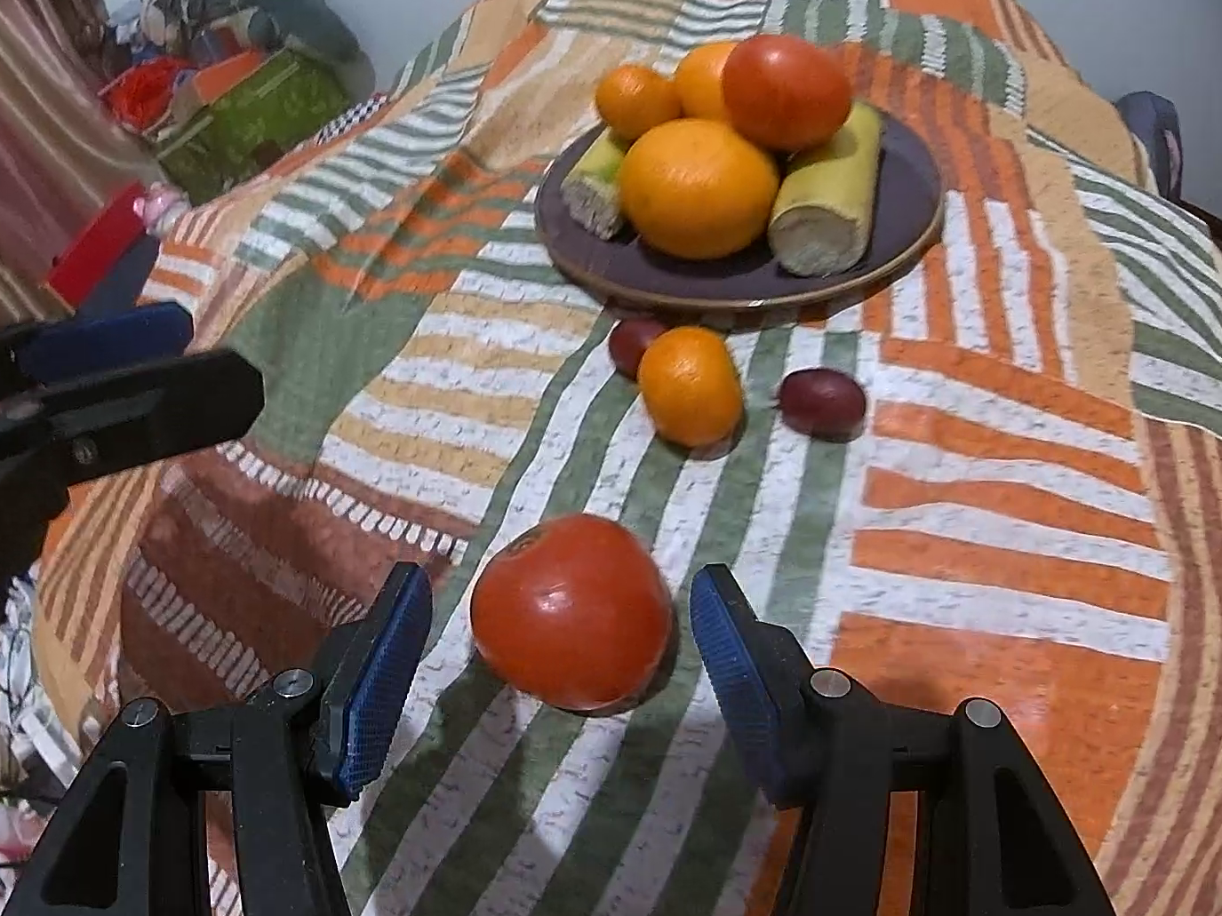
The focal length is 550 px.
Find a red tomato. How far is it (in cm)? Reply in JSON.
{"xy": [573, 610], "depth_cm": 10.3}
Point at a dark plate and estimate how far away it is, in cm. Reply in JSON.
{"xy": [910, 211], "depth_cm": 17.0}
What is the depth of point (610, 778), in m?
0.113
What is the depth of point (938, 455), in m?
0.136
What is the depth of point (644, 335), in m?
0.178
